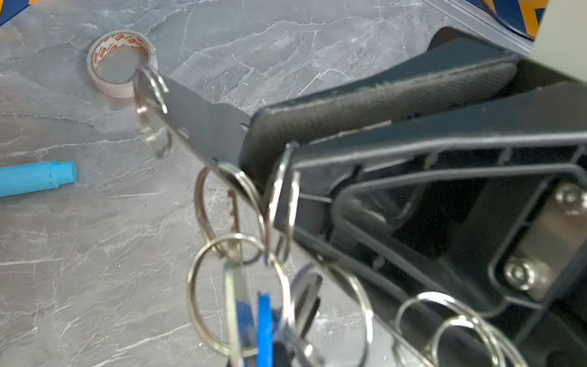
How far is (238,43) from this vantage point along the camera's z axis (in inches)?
22.91

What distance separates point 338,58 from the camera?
59.3 centimetres

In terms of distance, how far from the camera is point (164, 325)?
0.450 meters

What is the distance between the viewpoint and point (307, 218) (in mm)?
91

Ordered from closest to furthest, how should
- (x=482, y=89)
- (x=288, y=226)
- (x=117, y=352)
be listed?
(x=288, y=226) → (x=482, y=89) → (x=117, y=352)

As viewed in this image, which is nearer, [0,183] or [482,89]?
[482,89]

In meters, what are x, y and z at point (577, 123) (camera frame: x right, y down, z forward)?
(0.059, -0.012, 0.089)

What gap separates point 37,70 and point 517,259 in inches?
24.17

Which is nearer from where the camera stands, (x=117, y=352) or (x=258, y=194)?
(x=258, y=194)

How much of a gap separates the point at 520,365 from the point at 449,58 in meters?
0.074

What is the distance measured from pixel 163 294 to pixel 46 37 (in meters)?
0.391

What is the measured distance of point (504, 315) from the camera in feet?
0.373

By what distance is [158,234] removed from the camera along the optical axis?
479 mm

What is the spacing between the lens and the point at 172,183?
19.72 inches

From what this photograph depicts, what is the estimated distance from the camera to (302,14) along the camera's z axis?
2.013 feet

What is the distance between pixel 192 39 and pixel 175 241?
0.280 m

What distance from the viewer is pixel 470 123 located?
89 millimetres

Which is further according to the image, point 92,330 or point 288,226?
point 92,330

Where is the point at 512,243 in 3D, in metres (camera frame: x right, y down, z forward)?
(0.054, 0.013, 0.109)

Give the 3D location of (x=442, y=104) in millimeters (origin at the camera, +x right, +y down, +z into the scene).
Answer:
(39, -20, 109)

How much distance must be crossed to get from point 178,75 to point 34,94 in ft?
0.643

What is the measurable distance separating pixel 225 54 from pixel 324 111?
517mm

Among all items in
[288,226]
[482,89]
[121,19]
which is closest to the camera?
[288,226]
